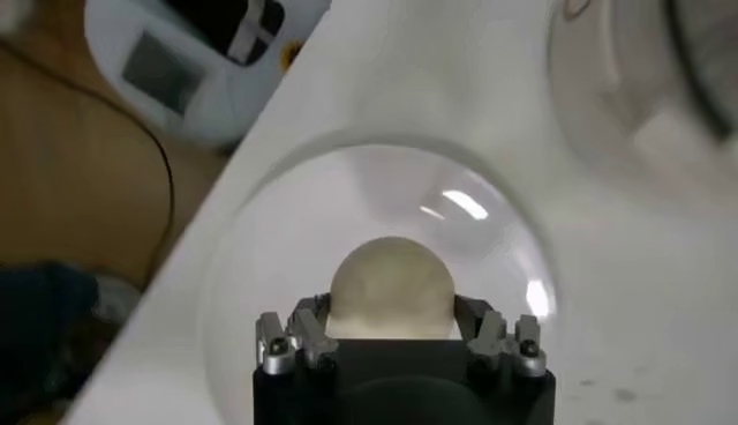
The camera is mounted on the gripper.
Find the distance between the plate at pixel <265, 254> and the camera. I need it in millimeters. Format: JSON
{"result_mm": 345}
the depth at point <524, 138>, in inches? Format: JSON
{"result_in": 14.6}
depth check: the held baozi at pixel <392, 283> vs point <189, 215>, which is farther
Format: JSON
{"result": "point <189, 215>"}
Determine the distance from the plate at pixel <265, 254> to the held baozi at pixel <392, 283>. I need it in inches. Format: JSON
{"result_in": 6.6}
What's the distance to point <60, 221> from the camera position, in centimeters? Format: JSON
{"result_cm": 107.8}
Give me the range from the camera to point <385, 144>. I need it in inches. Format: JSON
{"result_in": 14.3}
